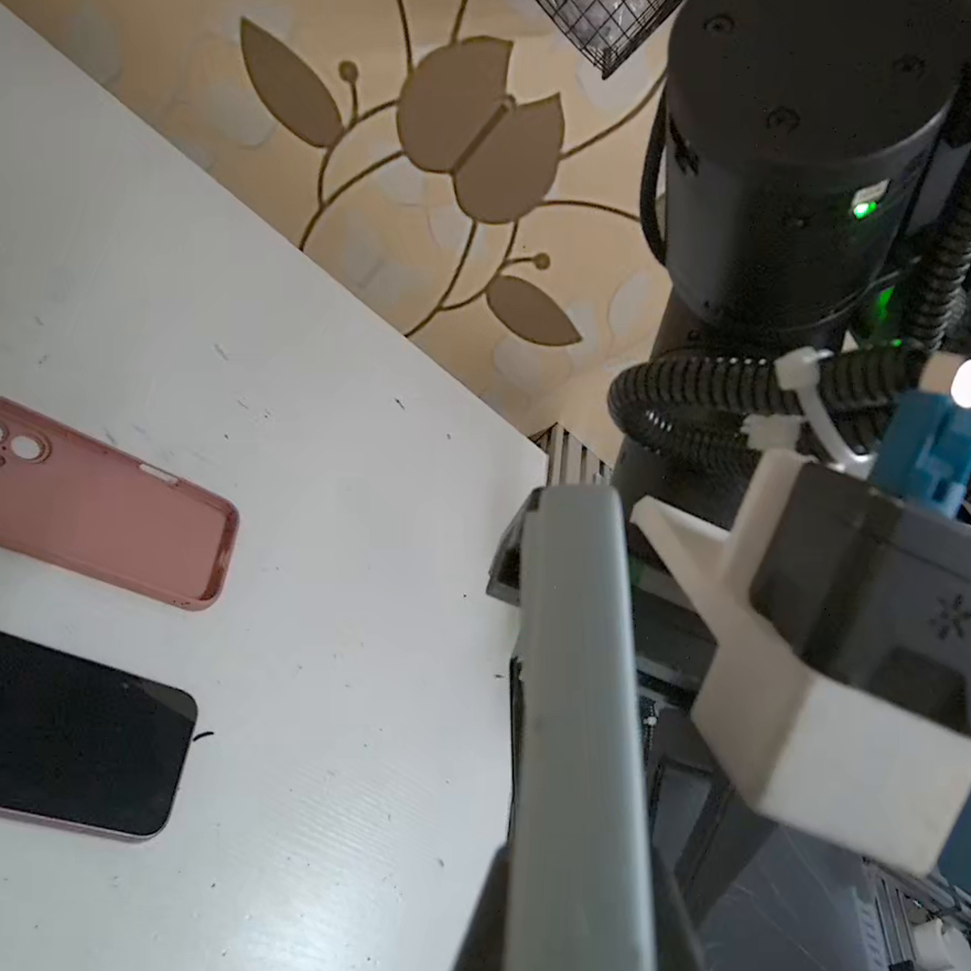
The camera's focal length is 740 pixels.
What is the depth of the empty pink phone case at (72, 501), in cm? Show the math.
Physical size ≈ 7.6 cm
Endpoints: (50, 563), (95, 439)
Size in the image = √((95 − 50)² + (563 − 439)²) = 132 px
Distance = focal length × physical size / size in the image = 740 × 7.6 / 132 = 42.6 cm
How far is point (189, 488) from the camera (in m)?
0.462
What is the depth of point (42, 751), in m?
0.339
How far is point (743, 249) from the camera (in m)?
0.182
